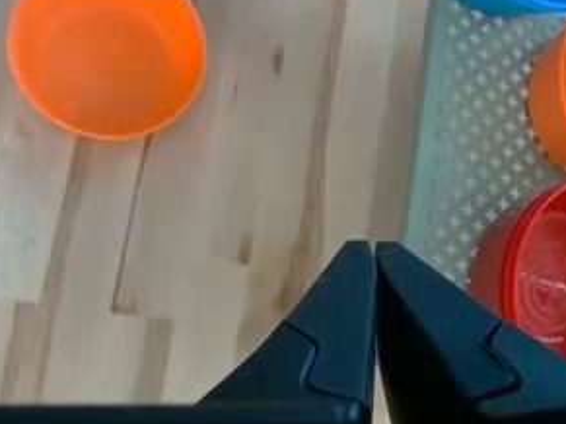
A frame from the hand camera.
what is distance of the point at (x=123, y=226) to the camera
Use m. 0.44 meters.
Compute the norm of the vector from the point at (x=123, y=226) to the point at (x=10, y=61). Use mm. 127 millimeters.
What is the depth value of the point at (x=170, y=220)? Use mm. 449 millimeters.
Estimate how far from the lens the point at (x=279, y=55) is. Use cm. 48 centimeters.
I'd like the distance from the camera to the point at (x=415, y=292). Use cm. 8 centimeters.
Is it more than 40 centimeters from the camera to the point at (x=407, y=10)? Yep.
